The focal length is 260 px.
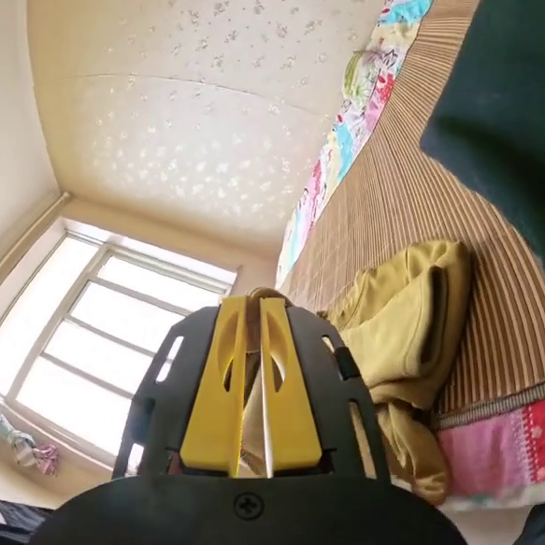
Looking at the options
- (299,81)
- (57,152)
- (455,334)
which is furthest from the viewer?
(57,152)

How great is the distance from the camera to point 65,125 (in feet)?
5.463

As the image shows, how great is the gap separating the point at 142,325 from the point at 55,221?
61.88 inches

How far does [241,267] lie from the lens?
7.667 ft

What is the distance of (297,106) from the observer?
57.36 inches

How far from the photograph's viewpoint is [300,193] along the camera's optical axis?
1.924m

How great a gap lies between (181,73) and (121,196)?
134.1 centimetres

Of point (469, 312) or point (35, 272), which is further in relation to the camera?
point (35, 272)

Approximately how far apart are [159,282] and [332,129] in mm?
1891

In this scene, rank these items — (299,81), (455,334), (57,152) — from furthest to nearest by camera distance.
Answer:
(57,152) → (299,81) → (455,334)

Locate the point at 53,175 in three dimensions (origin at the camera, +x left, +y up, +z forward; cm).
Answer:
(225.2, 110.8, 206.4)

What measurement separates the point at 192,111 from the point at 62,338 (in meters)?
2.090

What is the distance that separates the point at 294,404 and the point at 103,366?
7.358 ft

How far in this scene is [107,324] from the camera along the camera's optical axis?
1920 millimetres

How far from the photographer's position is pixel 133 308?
2067 millimetres

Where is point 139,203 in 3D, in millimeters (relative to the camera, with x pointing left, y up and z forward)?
(1238, 683, 2244)

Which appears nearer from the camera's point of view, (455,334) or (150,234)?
(455,334)

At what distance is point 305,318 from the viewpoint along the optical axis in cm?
10.2

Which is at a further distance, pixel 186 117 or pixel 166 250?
pixel 166 250

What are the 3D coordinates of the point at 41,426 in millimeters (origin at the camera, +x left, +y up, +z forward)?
(1738, -1120, 1244)

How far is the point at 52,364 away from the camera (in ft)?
5.226

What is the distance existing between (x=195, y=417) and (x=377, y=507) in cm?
5.1

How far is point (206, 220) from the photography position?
2.288m
